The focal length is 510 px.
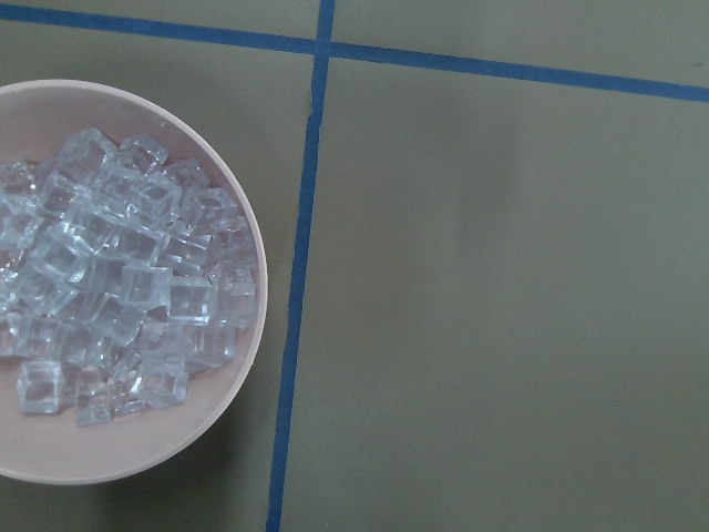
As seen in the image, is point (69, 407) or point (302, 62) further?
point (302, 62)

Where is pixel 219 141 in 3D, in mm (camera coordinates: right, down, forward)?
(-93, -84, 350)

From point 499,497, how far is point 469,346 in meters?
0.113

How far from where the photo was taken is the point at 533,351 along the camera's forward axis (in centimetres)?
36.7

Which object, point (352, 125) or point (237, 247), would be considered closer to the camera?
point (237, 247)

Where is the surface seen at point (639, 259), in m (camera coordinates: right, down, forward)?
(0.203, -0.003, 0.366)

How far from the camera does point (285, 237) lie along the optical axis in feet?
1.165

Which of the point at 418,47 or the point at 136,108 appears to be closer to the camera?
the point at 136,108

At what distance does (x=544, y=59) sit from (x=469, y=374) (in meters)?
0.227

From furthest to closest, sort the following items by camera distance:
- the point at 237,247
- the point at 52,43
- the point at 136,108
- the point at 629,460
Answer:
1. the point at 629,460
2. the point at 52,43
3. the point at 237,247
4. the point at 136,108

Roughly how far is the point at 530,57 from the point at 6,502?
48.0 centimetres

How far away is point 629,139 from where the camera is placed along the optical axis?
1.183 ft

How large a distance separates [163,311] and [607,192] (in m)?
0.308

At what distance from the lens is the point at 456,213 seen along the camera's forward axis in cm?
35.9

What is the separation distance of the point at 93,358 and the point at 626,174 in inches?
14.67

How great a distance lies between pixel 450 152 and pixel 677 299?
0.196m

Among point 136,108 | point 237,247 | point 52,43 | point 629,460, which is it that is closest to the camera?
point 136,108

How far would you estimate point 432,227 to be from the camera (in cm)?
35.9

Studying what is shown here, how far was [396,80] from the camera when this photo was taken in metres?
0.352

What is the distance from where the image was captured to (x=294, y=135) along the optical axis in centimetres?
35.2

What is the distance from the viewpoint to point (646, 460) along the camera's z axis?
1.227ft

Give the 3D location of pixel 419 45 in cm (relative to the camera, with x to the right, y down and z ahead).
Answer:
(4.4, -15.0, 35.2)

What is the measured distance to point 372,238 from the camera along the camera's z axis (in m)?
0.358
